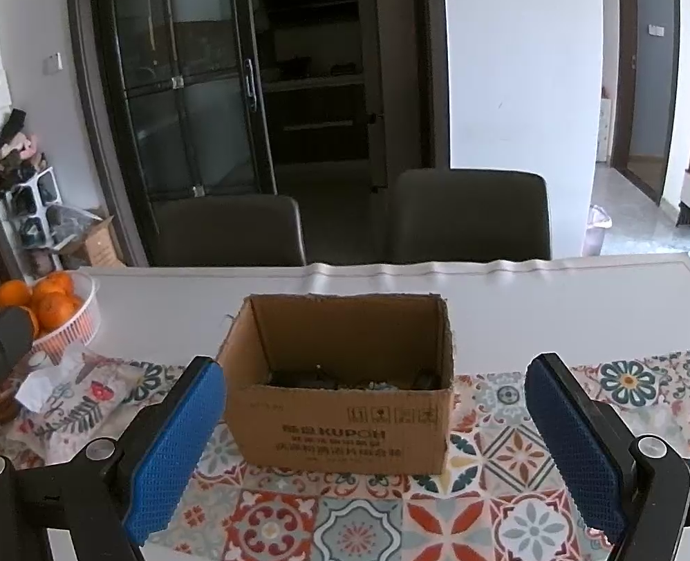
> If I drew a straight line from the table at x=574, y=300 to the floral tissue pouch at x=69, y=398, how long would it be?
81.8 cm.
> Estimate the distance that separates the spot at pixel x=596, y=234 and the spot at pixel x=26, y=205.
281.6 cm.
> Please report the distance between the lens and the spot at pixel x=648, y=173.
291.5 cm.
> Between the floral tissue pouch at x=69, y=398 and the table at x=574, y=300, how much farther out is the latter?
17.0 cm.
